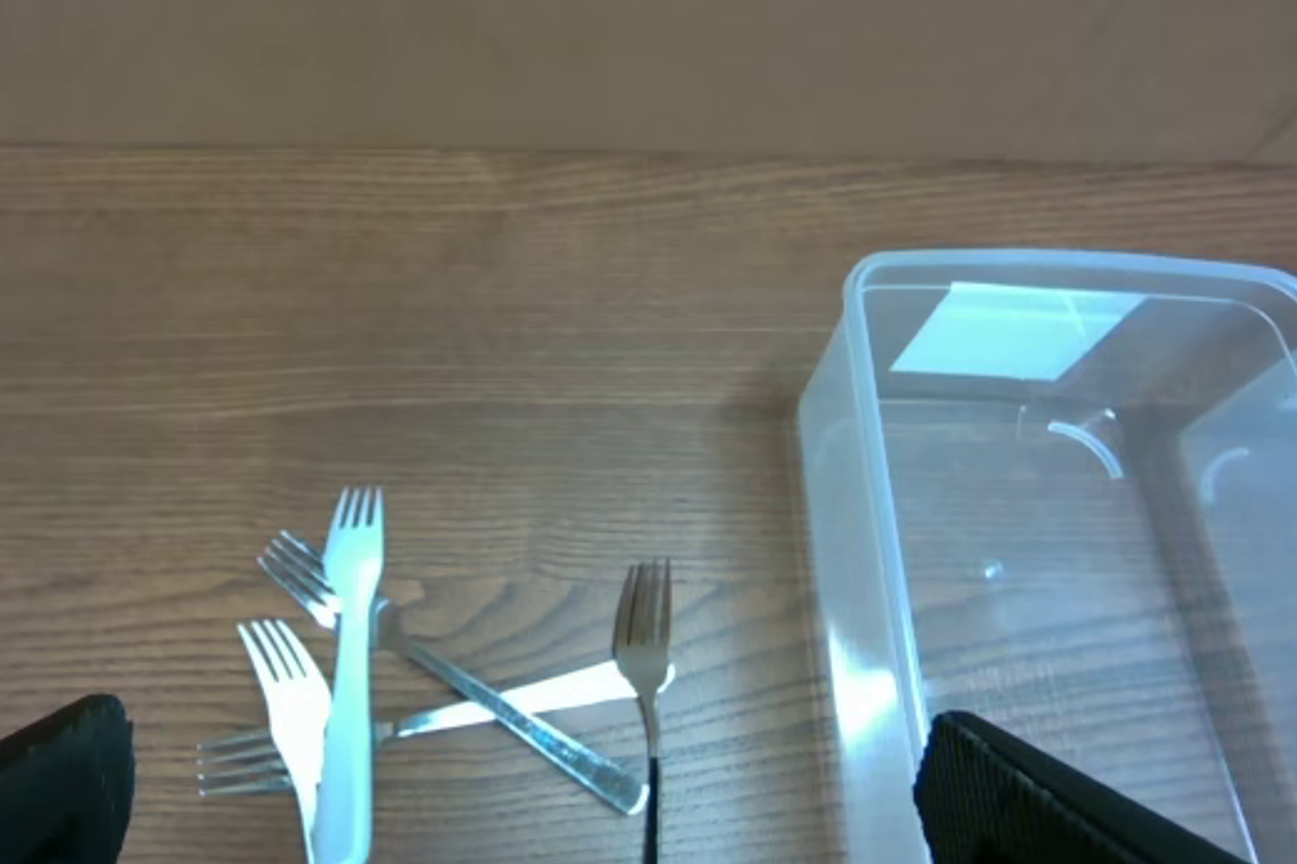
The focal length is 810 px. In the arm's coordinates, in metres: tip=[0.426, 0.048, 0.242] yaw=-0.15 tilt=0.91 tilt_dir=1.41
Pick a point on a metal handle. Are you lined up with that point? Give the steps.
Metal handle: at (596, 773)
Spot straight below the gripper: (510, 808)
Offset right in the picture ≈ 0.035 m
Offset up in the picture ≈ 0.013 m
Picture right, in the arm's axes = (cos(yaw), sin(yaw)) = (cos(-0.15), sin(-0.15)) = (0.989, -0.149)
Picture up, in the arm's axes = (-sin(yaw), cos(yaw)) = (0.149, 0.989)
Move = offset right × picture right + offset up × picture up = 0.035 × (0.989, -0.149) + 0.013 × (0.149, 0.989) = (0.037, 0.008) m
New position = tip + move = (0.426, 0.048) + (0.037, 0.008) = (0.463, 0.056) m
Length of the move = √(0.037² + 0.008²) = 0.038 m
Lined up (within 0.02 m)? 0.038 ≥ 0.02, so no
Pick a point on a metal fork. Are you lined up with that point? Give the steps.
Metal fork: at (641, 638)
Spot straight below the gripper: (510, 808)
Offset right in the picture ≈ 0.055 m
Offset up in the picture ≈ 0.069 m
Picture right, in the arm's axes = (cos(yaw), sin(yaw)) = (cos(-0.15), sin(-0.15)) = (0.989, -0.149)
Picture up, in the arm's axes = (-sin(yaw), cos(yaw)) = (0.149, 0.989)
Move = offset right × picture right + offset up × picture up = 0.055 × (0.989, -0.149) + 0.069 × (0.149, 0.989) = (0.065, 0.060) m
New position = tip + move = (0.426, 0.048) + (0.065, 0.060) = (0.491, 0.108) m
Length of the move = √(0.065² + 0.060²) = 0.088 m
Lined up (within 0.02 m)? 0.088 ≥ 0.02, so no
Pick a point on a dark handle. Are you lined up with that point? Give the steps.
Dark handle: at (653, 812)
Spot straight below the gripper: (510, 808)
Offset right in the picture ≈ 0.058 m
Offset up in the picture ≈ 0.000 m
Picture right, in the arm's axes = (cos(yaw), sin(yaw)) = (cos(-0.15), sin(-0.15)) = (0.989, -0.149)
Picture up, in the arm's axes = (-sin(yaw), cos(yaw)) = (0.149, 0.989)
Move = offset right × picture right + offset up × picture up = 0.058 × (0.989, -0.149) + 0.000 × (0.149, 0.989) = (0.057, -0.009) m
New position = tip + move = (0.426, 0.048) + (0.057, -0.009) = (0.483, 0.039) m
Length of the move = √(0.057² + (-0.009)²) = 0.058 m
Lined up (within 0.02 m)? 0.058 ≥ 0.02, so no
